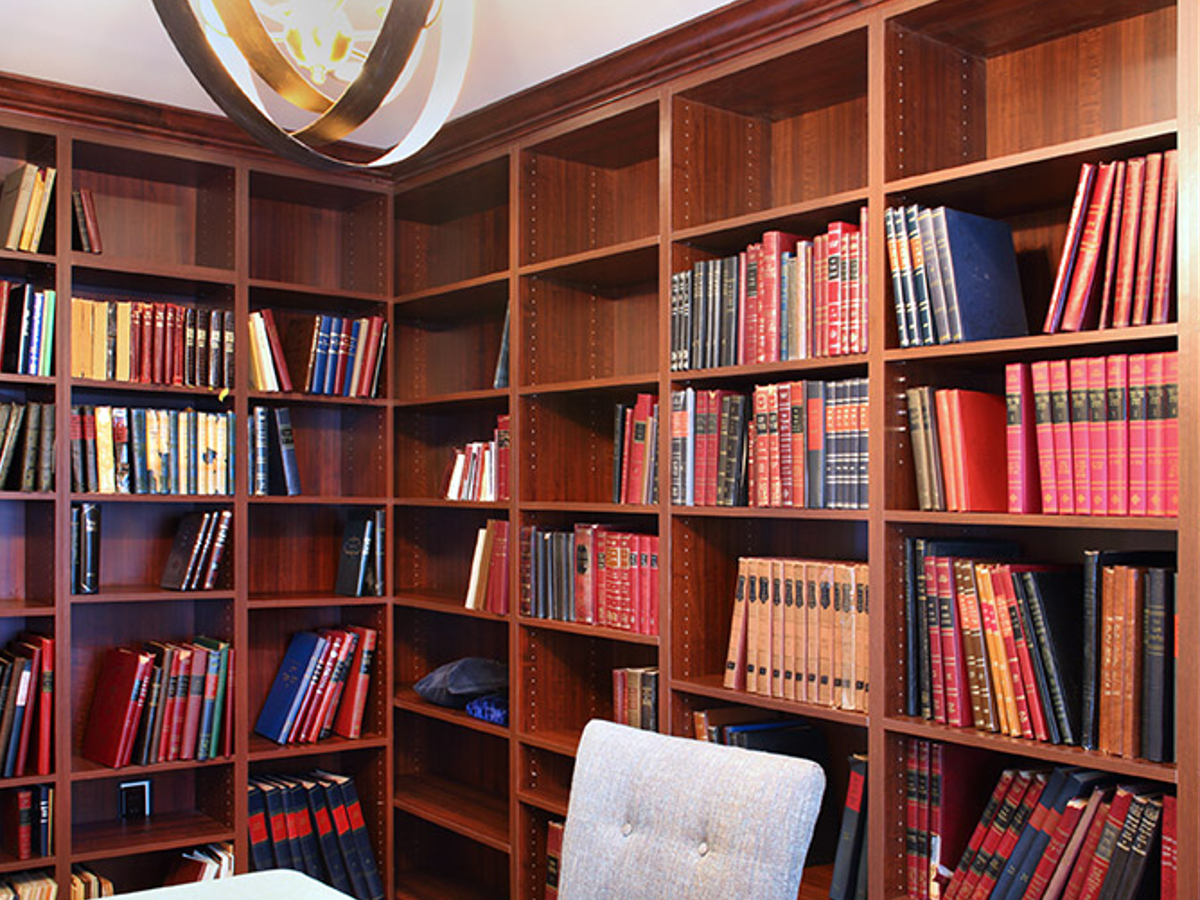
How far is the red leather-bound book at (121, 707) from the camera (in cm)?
354.6
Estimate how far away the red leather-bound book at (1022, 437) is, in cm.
229.3
